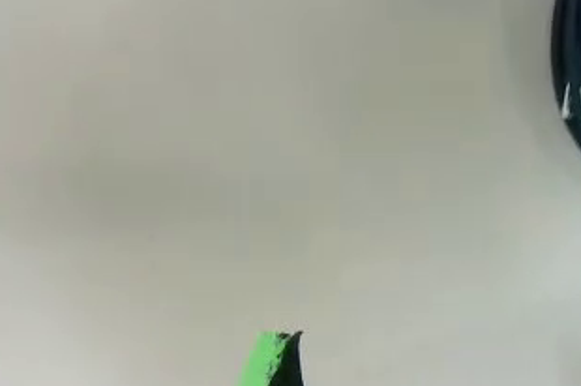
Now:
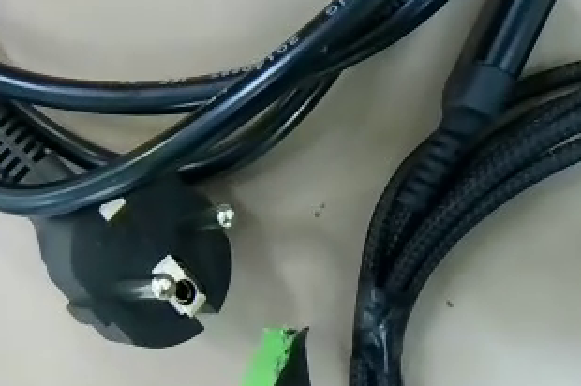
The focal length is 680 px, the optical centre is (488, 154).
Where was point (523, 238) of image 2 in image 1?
out of view
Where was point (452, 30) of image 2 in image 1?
out of view
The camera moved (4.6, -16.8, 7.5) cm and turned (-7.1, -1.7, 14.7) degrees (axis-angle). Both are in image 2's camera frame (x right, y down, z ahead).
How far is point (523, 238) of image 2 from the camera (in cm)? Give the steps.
In image 1: out of view, so can't triangulate
Depth by eye ≈ 15.6 cm
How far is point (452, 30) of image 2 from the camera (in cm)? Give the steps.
In image 1: out of view, so can't triangulate
Depth by eye ≈ 14.2 cm
